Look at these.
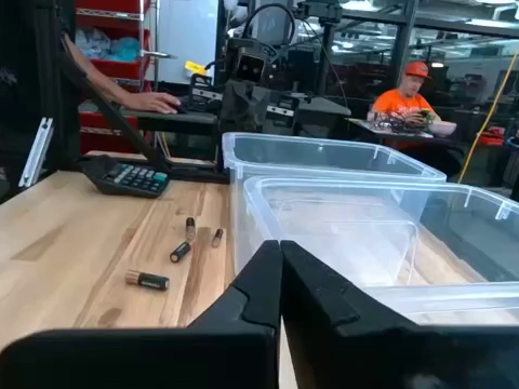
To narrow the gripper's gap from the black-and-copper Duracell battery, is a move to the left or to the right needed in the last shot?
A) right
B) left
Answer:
B
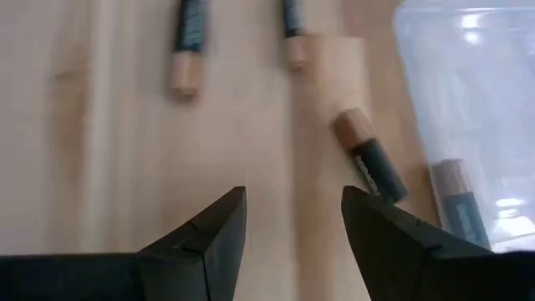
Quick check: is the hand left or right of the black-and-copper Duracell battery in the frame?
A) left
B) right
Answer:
A
